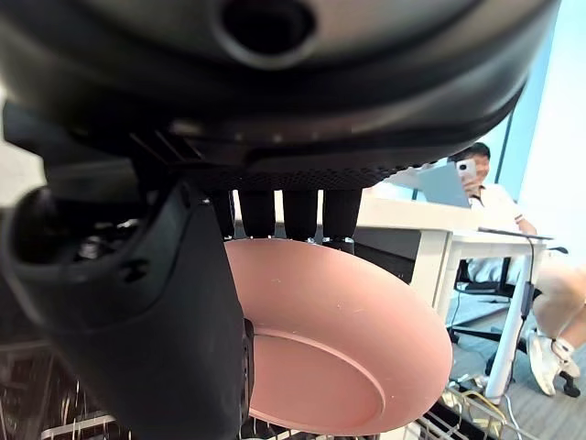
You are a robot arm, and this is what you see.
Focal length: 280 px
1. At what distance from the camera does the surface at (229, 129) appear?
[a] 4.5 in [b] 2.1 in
[b]
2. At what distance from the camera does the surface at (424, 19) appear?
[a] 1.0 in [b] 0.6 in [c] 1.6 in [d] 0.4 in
[c]
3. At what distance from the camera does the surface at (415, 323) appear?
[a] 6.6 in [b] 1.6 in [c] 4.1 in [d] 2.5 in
[c]
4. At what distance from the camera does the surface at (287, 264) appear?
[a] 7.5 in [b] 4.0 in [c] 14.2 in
[b]
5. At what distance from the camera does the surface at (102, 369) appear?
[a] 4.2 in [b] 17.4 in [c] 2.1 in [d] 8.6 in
[c]
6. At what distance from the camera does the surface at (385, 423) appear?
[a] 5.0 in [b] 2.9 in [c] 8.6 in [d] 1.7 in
[a]
